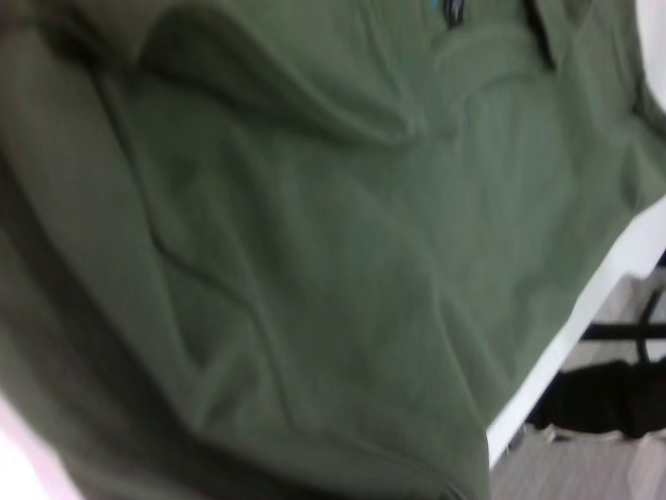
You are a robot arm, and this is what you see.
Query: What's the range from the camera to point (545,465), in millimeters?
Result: about 1225 mm
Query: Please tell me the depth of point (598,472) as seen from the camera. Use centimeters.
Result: about 139 cm
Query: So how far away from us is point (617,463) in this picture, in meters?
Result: about 1.46 m
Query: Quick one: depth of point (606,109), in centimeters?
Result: about 45 cm
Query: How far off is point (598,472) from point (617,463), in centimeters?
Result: about 10 cm
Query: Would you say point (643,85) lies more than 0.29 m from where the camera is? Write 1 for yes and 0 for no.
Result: 1
